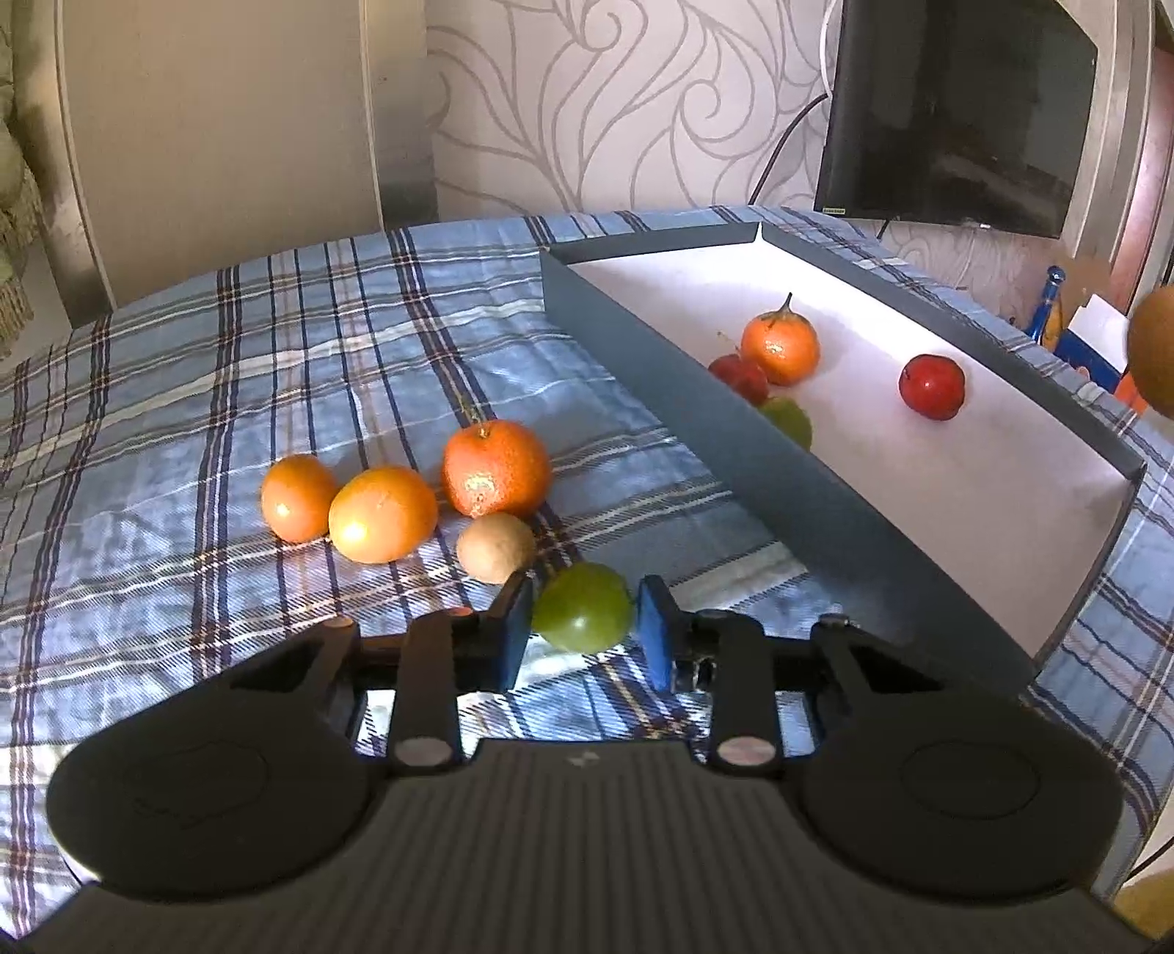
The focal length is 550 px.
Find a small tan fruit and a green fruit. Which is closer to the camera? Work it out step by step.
Small tan fruit: pixel (496, 547), depth ≈ 16.5 cm
Green fruit: pixel (584, 617), depth ≈ 13.9 cm
Comparison: 13.9 < 16.5
Closer to the camera: green fruit
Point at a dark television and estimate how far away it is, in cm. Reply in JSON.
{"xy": [954, 111], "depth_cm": 53.9}
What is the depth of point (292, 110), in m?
0.341
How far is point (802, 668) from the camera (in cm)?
8.7
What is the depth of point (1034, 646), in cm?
14.6
